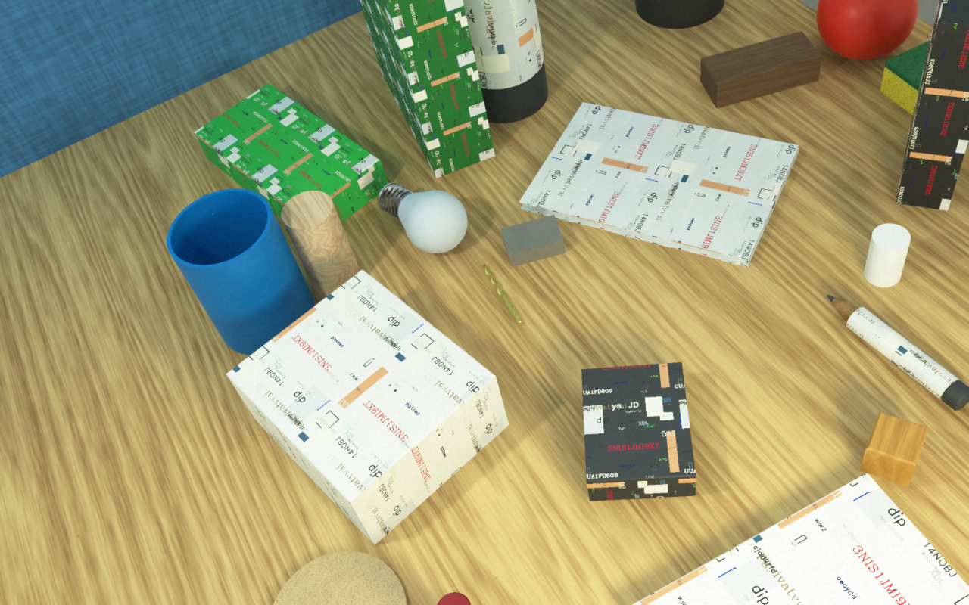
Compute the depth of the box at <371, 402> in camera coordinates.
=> 64.4 cm.
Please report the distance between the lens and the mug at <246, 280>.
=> 70.5 cm.
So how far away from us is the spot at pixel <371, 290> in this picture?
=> 70.7 cm.
